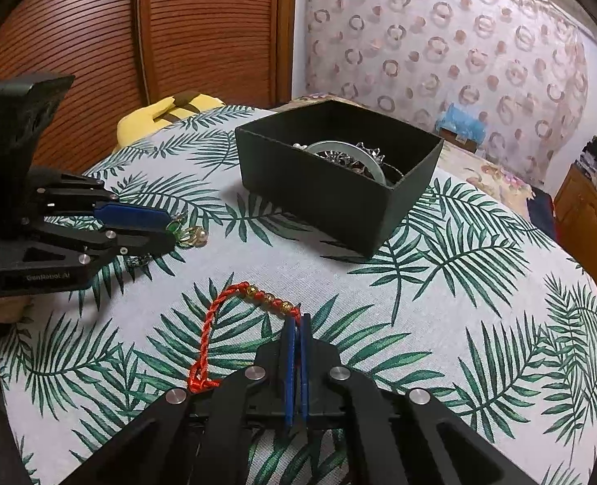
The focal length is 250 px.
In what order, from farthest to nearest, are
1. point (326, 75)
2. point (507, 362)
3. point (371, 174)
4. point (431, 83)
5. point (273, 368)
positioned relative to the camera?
1. point (326, 75)
2. point (431, 83)
3. point (371, 174)
4. point (507, 362)
5. point (273, 368)

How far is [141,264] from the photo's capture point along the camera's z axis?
0.512 feet

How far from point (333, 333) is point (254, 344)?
42 millimetres

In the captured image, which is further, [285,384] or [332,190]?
[332,190]

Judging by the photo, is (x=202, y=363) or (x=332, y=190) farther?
(x=332, y=190)

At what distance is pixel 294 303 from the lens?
14.0 cm

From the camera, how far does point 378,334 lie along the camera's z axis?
0.127m

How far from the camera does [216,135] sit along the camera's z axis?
0.309m

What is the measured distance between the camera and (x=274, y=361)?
8.7 centimetres

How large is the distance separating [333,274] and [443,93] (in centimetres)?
204.2

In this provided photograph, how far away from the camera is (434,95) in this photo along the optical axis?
1.495 m

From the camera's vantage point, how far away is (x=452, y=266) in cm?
16.0

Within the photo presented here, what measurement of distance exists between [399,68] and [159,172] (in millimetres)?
2019

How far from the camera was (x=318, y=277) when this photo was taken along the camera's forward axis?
0.153m

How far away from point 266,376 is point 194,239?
0.399ft

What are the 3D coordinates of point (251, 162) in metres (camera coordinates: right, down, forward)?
(-0.037, -0.062, 0.188)

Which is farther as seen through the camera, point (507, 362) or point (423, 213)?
point (423, 213)

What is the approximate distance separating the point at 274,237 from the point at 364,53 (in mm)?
2132

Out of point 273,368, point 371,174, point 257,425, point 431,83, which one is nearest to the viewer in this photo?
point 257,425

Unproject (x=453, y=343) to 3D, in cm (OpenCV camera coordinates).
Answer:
(9.1, 5.8, 12.0)

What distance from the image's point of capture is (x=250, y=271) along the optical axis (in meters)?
0.155

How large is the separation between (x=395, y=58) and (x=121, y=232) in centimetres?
213.0

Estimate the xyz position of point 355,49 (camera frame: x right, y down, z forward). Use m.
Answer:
(0.449, -1.573, 1.580)
